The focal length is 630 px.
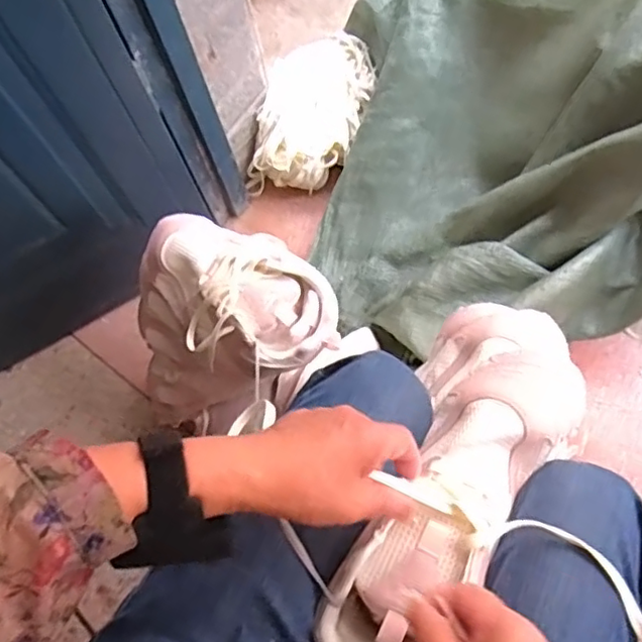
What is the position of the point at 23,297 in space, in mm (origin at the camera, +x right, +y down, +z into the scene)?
(-420, -33, 893)

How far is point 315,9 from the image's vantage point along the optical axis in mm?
1324

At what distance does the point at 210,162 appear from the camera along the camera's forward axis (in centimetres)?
94.3

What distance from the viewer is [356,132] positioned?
100.7 cm

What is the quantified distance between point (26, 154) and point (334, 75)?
51.5cm

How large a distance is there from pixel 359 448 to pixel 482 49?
2.411 feet

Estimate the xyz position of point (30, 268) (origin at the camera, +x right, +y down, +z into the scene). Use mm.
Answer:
(-389, -71, 848)

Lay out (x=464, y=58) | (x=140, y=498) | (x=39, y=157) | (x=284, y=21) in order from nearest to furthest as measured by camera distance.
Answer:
(x=140, y=498) < (x=39, y=157) < (x=464, y=58) < (x=284, y=21)

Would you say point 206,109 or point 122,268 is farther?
point 122,268

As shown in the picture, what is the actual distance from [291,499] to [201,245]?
1.457ft

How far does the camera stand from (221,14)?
2.740 ft

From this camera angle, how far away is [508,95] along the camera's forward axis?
89.5cm

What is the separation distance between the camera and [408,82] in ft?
3.088

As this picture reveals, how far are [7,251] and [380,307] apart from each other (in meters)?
0.506

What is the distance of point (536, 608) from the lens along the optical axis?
0.407 metres

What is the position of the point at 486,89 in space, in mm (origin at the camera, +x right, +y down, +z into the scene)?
(238, -334, 912)

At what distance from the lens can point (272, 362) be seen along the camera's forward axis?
0.684m

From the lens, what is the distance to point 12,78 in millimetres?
643

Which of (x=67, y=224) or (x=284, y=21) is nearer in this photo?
(x=67, y=224)

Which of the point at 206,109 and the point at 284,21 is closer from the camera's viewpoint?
the point at 206,109

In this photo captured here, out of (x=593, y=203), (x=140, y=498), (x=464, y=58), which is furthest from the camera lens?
(x=464, y=58)

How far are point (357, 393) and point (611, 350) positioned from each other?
61.7 centimetres

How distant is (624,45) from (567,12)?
4.04 inches
